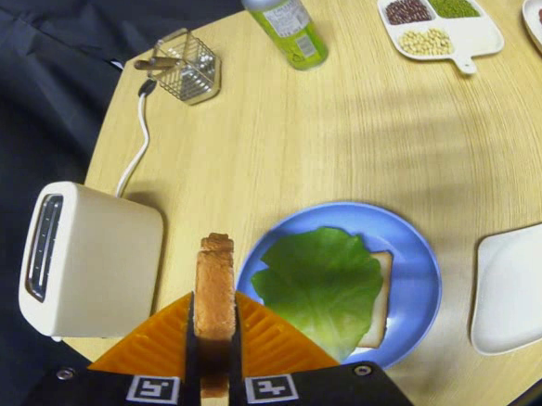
Between the bottle at [283, 17] and the spot at pixel [246, 362], the one more in the foreground is the spot at pixel [246, 362].
The depth of the cream toaster at [89, 273] is 30.1 cm.
Depth-wise, the wooden table at [372, 123] exceeds the green leaf at [322, 285] by 5.2 cm.
Comparing how far the spot at pixel [441, 197] and the spot at pixel [30, 207] are from the camera, the nearer is the spot at pixel [441, 197].
The spot at pixel [335, 223] lies at roughly 30.8 cm from the camera.
The blue plate at [416, 263] is at a depth of 26.0 cm.
Relative to the camera, the spot at pixel [359, 259] sits at a depth of 27.9 cm.
